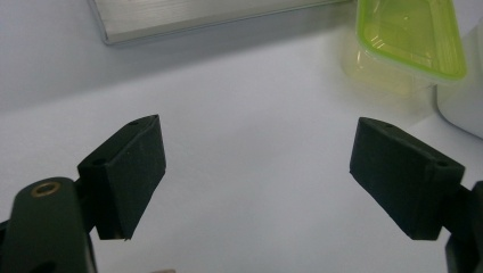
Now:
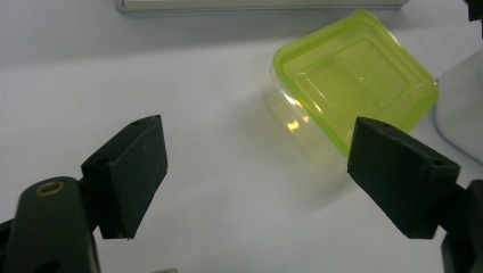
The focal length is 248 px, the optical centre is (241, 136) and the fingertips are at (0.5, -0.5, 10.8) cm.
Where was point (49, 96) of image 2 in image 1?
[50, 130]
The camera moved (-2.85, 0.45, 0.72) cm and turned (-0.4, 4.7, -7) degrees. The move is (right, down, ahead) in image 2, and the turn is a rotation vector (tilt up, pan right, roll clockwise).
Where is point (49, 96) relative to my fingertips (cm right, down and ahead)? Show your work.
Same point in image 1: (50, 130)
Lens distortion: small
Corrected for the turn = (50, 130) rotated by (0.4, -4.7, 7) degrees = (18, 102)
Shift in x = 18 - 49 = -31 px
Pixels from centre = 18 - 241 = -223 px
Depth = (focal length * move right - pixels from centre * move ahead) / shift = (248 * (-2.85) - (-223) * 0.72) / (-31) = (-706.8 - (-160.56)) / (-31) = -546.24 / (-31) = 17.6 cm
Right of the camera: about -13.8 cm
Down from the camera: about -2.9 cm
Offset = (right, down, depth) - fingertips = (-13.8, -2.9, 17.6) - (0.5, -0.5, 10.8) = (-14.3, -2.4, 6.8) cm
Would the fingertips close on that exact spot? no
